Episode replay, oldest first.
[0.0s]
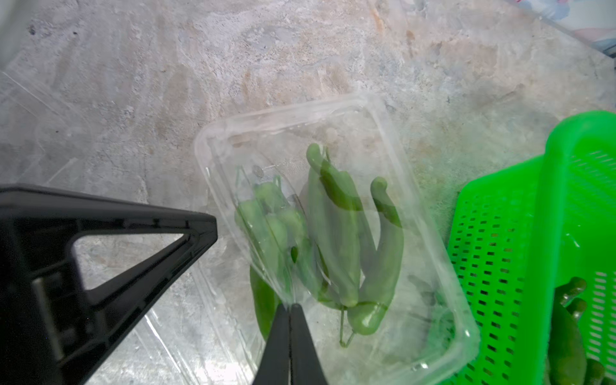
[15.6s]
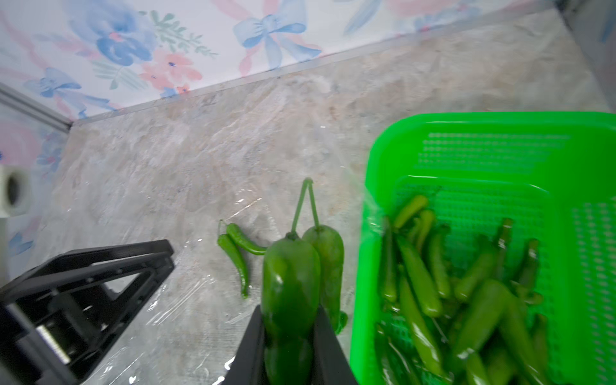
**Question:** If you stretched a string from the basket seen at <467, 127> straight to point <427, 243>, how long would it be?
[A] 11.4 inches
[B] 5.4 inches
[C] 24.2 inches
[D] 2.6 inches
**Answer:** B

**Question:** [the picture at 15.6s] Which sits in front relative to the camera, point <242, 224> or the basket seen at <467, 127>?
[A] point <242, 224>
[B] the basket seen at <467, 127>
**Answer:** B

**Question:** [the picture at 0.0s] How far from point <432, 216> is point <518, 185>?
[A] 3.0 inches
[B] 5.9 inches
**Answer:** A

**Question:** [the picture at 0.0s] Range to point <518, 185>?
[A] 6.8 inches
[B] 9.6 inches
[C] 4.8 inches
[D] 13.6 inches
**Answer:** A

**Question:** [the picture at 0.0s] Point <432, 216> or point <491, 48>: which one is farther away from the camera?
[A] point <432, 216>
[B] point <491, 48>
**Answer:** B

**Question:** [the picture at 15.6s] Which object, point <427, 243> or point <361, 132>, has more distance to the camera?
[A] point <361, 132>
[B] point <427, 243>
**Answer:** A

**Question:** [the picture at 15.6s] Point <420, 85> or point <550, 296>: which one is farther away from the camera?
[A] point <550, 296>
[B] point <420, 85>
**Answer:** B

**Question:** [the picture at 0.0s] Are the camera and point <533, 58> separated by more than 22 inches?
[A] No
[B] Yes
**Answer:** A

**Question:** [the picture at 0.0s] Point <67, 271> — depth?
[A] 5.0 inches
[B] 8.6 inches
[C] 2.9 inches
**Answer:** C

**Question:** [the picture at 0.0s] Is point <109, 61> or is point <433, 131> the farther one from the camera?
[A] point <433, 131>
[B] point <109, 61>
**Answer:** A

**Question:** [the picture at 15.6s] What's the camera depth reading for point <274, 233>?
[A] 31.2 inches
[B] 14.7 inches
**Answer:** B

